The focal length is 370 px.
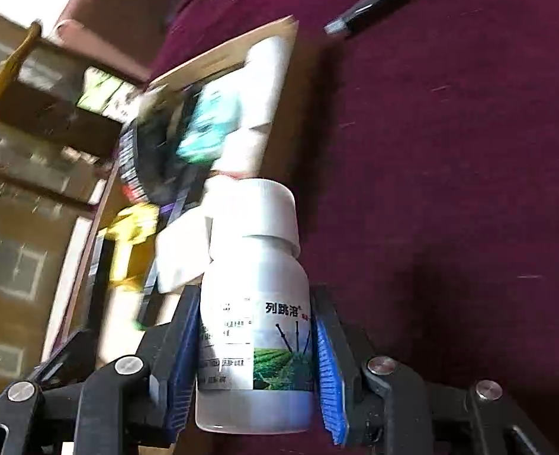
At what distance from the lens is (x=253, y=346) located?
0.092 metres

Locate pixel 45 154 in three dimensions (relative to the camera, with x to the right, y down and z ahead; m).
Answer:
(-1.923, -0.585, 2.536)

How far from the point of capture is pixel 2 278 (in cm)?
229.7

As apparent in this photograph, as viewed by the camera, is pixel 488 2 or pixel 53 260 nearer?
pixel 488 2

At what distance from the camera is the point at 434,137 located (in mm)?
173

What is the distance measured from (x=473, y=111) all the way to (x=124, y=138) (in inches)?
11.25

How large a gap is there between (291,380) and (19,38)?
3495 mm

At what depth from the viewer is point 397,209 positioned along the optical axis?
0.177 m

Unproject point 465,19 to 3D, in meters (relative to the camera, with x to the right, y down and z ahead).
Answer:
(0.116, -0.122, 0.175)

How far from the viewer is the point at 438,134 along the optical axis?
0.172m

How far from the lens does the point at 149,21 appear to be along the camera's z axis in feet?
3.983

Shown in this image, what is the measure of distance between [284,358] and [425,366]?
0.085 metres

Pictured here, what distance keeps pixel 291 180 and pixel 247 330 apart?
0.482 feet

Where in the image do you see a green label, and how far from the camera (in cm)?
(253, 309), 9.7 cm

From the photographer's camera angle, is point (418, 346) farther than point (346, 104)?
No

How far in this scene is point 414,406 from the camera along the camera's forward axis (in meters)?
0.066

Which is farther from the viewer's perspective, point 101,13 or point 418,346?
point 101,13

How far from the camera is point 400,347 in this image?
0.153 meters

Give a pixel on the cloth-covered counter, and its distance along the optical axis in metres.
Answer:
(537, 184), 0.131 metres
